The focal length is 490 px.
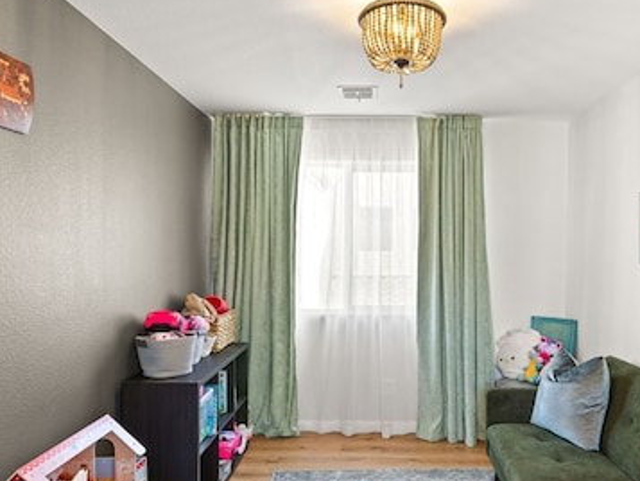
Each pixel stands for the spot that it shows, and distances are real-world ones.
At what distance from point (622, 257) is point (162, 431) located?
292 centimetres

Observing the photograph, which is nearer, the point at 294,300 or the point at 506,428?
the point at 506,428

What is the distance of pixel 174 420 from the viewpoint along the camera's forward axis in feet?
8.59

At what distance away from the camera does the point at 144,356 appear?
2.72 metres

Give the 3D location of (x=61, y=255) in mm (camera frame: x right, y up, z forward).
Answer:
(-1077, -73, 2207)

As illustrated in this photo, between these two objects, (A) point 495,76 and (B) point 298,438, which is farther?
(B) point 298,438

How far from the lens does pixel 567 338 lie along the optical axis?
358 centimetres

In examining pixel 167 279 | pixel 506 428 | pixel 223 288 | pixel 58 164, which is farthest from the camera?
pixel 223 288

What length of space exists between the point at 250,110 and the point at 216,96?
387mm

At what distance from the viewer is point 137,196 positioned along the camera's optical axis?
9.63 ft

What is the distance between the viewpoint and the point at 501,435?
2652 millimetres

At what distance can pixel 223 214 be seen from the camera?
13.1 feet

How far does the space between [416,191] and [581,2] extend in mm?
1983

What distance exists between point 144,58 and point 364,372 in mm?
2691

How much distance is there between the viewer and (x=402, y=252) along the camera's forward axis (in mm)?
3911

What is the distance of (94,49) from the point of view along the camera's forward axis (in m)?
2.53

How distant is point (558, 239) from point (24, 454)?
3.72 meters

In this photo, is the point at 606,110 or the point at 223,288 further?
the point at 223,288

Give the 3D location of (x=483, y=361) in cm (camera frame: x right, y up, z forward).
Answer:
(129, -95, 366)

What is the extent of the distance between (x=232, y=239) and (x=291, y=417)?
1485 millimetres

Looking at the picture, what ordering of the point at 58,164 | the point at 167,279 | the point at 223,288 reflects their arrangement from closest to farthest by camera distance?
the point at 58,164 → the point at 167,279 → the point at 223,288

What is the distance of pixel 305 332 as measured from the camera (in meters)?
4.03

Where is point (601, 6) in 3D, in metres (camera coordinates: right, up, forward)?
(1.23, 1.01, 2.07)
